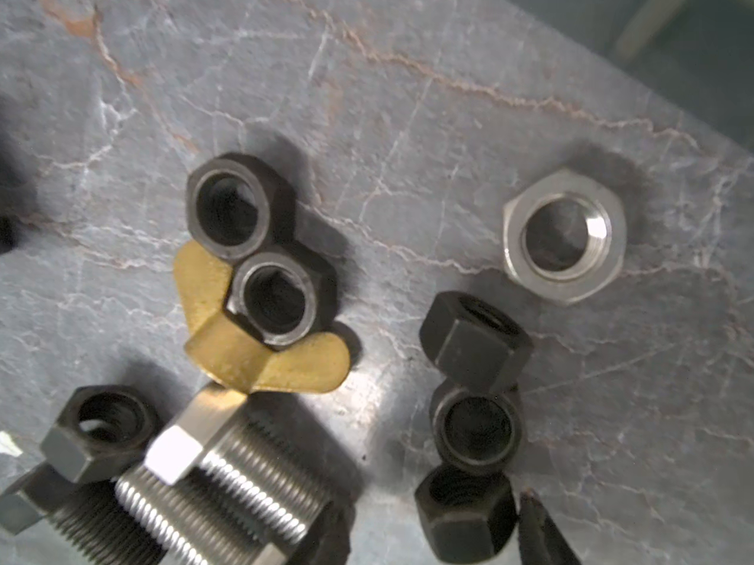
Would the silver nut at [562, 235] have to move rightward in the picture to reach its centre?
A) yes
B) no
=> B) no
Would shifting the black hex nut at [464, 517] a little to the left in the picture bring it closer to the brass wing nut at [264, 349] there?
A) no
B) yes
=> B) yes
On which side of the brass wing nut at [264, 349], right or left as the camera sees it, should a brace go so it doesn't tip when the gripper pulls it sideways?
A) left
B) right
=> B) right
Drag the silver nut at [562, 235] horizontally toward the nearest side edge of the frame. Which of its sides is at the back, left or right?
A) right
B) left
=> B) left
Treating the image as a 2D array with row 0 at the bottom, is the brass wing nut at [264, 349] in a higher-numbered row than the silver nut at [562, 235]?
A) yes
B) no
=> B) no
